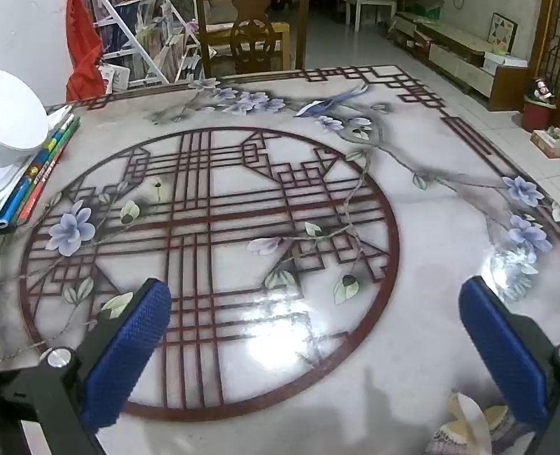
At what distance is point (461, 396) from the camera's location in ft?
0.727

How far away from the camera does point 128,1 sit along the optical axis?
988 millimetres

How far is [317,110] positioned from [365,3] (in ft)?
13.943

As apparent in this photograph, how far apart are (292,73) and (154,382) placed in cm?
66.3

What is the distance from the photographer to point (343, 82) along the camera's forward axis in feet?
2.185

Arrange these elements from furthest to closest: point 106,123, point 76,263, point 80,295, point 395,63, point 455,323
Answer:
point 395,63, point 106,123, point 76,263, point 80,295, point 455,323

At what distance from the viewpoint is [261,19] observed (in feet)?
3.565

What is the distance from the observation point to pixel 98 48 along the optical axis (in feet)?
2.949

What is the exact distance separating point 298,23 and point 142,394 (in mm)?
1195

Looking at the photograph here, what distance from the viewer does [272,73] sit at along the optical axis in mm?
711

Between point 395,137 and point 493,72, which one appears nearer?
point 395,137

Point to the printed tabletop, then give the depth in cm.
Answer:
[261,384], 24.8 cm

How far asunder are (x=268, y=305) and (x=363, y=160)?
0.815 ft

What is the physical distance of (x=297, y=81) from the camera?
2.222 feet

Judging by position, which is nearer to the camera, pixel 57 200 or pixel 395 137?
pixel 57 200

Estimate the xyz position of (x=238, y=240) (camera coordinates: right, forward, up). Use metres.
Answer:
(-0.042, 0.359, -0.014)

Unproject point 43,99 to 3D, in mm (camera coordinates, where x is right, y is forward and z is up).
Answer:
(-645, 752, 310)

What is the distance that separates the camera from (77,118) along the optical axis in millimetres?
575
